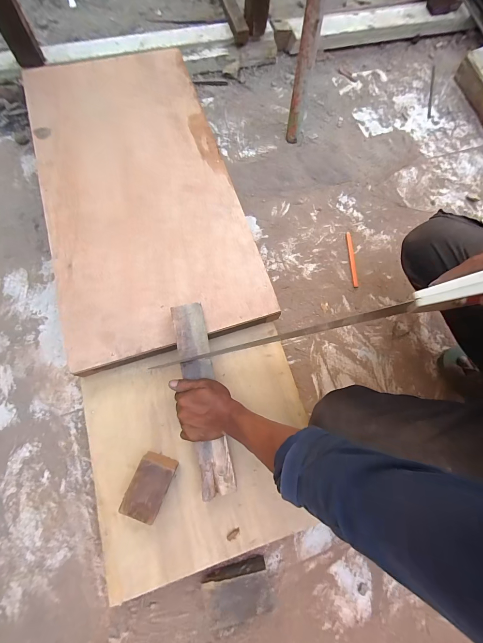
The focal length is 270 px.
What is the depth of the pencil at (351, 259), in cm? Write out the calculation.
Edge pixels: (347, 231), (356, 288)
Real size across the line of sight ≈ 14.7 cm
Apparent size = √((356 − 347)² + (288 − 231)²) = 58 px
Distance = focal length × real size ÷ apparent size = 270 × 14.7 ÷ 58 = 68.4 cm
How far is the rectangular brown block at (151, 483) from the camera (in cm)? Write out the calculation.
Edge pixels: (162, 454), (134, 519)
Real size across the line of sight ≈ 12.0 cm
Apparent size = √((162 − 134)² + (519 − 454)²) = 71 px
Distance = focal length × real size ÷ apparent size = 270 × 12.0 ÷ 71 = 45.6 cm
